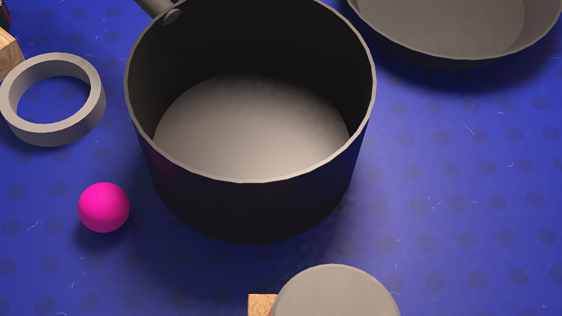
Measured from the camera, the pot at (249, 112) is 62.9 cm away.
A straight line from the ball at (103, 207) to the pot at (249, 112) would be 17.4 cm long.
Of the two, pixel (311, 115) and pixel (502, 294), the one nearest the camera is pixel (502, 294).
